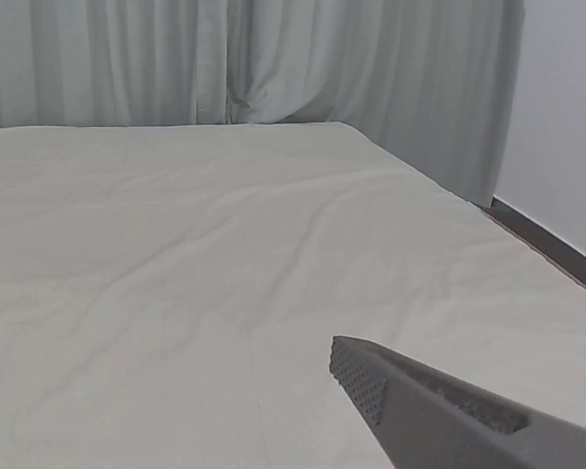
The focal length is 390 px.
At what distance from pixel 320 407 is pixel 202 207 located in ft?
1.607

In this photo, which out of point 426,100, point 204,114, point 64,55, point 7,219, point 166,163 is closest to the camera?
point 7,219

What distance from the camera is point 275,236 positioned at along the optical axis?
740 millimetres

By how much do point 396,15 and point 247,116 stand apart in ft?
2.280

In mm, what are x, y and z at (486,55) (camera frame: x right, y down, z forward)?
(857, -682, 1566)

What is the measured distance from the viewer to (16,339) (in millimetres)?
409

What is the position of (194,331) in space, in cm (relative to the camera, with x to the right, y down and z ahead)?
(-11.8, 12.5, 49.4)

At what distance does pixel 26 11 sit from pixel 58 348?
4.090 feet

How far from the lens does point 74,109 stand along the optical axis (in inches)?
48.28

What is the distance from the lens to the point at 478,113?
1.687 m

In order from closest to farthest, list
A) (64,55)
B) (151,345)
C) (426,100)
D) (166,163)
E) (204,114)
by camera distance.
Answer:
1. (151,345)
2. (166,163)
3. (64,55)
4. (204,114)
5. (426,100)

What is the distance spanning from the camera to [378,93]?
1549 millimetres

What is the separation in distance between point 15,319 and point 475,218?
92.7cm

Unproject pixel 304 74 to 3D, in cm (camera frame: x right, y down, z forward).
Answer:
(6.4, -57.2, 140.3)

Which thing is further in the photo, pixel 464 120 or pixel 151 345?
pixel 464 120

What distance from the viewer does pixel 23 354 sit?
39.4 centimetres

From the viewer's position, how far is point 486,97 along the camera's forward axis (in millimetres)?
1659

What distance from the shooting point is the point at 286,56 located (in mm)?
1353

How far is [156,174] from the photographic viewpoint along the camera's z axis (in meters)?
0.923

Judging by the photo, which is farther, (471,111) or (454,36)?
(471,111)

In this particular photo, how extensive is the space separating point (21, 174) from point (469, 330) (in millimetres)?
984

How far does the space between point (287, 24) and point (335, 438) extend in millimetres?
1288

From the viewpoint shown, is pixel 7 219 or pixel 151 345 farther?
pixel 7 219
